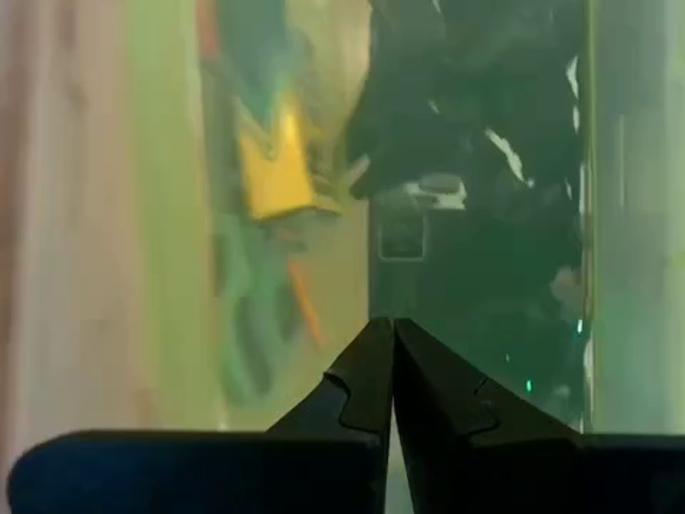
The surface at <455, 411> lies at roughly 6.4 cm from the camera.
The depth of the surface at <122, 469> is 3.5 cm.
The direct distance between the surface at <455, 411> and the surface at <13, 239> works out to 14.9 cm.
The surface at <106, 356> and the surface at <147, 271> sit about 3.9 cm from each other.
